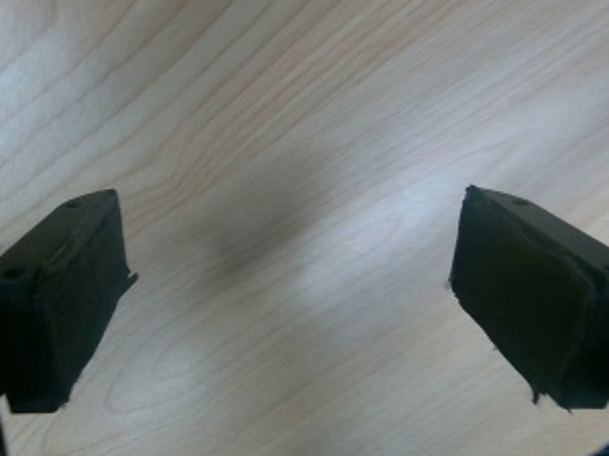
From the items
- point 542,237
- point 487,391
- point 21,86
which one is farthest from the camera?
point 487,391

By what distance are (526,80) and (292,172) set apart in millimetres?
89

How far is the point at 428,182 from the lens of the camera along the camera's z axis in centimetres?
16.3

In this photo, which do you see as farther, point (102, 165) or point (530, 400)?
point (530, 400)

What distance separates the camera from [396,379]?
0.172 meters

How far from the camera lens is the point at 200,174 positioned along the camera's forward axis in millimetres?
150

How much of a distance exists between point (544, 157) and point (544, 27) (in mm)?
45

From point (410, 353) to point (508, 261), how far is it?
0.089 metres

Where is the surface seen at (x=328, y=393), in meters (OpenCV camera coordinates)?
(0.009, 0.063, 0.168)

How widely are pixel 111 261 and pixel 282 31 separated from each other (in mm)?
97

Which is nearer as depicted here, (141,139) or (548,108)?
(141,139)

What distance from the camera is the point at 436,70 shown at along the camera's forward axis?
15.7cm

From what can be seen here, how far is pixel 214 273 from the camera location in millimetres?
155

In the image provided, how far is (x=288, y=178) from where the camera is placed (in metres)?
0.155

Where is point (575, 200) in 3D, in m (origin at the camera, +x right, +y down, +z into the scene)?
(0.099, -0.010, 0.173)

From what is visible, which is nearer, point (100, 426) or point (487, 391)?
point (100, 426)

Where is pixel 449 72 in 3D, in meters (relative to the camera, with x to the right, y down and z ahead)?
(0.050, -0.054, 0.158)

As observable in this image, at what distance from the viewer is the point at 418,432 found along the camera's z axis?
17.6 centimetres

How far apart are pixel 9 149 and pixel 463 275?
0.473 feet

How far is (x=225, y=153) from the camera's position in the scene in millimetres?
150

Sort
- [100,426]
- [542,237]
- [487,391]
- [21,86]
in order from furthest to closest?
1. [487,391]
2. [100,426]
3. [21,86]
4. [542,237]

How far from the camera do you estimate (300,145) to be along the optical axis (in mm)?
154
